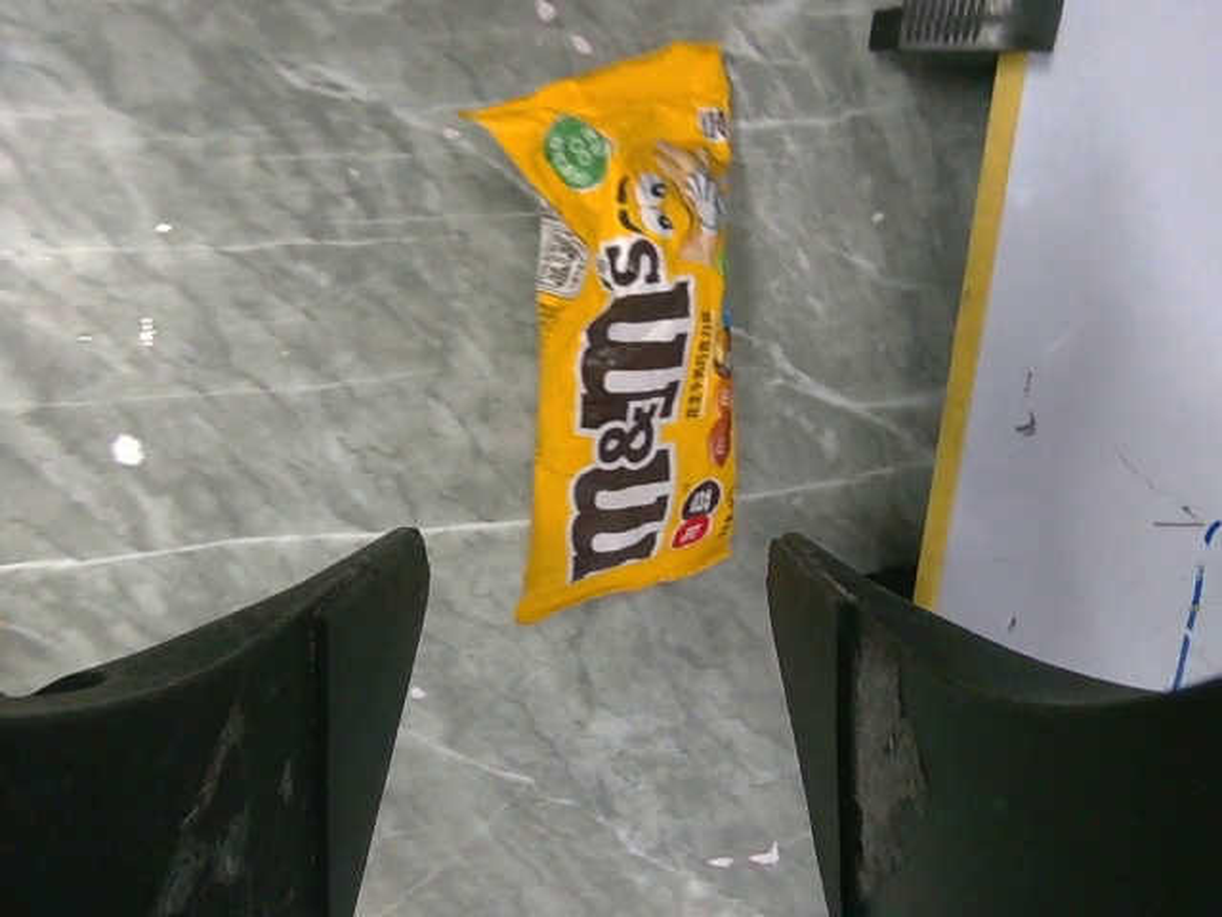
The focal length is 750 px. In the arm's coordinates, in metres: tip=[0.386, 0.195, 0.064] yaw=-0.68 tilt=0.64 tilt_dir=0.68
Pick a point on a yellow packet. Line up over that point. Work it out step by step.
Yellow packet: pixel (621, 144)
Going straight down, the gripper lands at: (595, 500)
Offset right in the picture ≈ 0.007 m
Offset up in the picture ≈ 0.077 m
Picture right, in the arm's axes = (cos(yaw), sin(yaw)) = (cos(-0.68), sin(-0.68)) = (0.778, -0.629)
Picture up, in the arm's axes = (-sin(yaw), cos(yaw)) = (0.629, 0.778)
Move = offset right · picture right + offset up · picture up = 0.007 · (0.778, -0.629) + 0.077 · (0.629, 0.778) = (0.054, 0.056) m
Target = tip + move = (0.386, 0.195) + (0.054, 0.056) = (0.440, 0.251) m
Distance to move = √(0.054² + 0.056²) = 0.078 m
Lined up before moving (within 0.02 m)? 0.078 ≥ 0.02, so no
